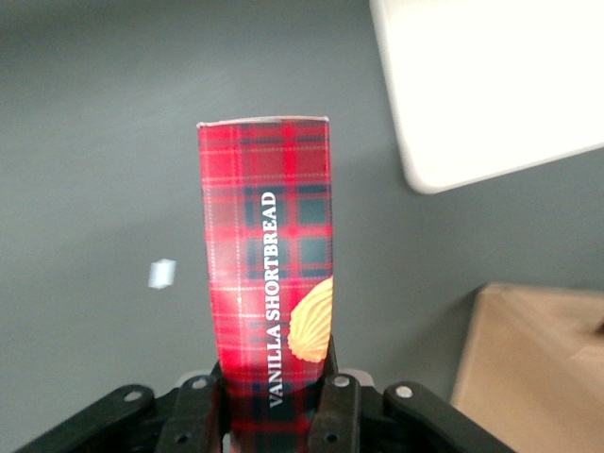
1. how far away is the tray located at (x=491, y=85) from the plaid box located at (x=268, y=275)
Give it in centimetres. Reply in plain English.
As the crow flies, the plaid box located at (x=268, y=275) to the tray located at (x=491, y=85) is 44.5 cm.
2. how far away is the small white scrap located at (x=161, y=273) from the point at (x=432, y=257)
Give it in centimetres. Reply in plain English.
As the crow flies, the point at (x=432, y=257) to the small white scrap located at (x=161, y=273) is 37.0 cm.
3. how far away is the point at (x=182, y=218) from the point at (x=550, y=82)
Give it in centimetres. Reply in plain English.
As the crow flies, the point at (x=550, y=82) to the point at (x=182, y=218) is 48.7 cm.
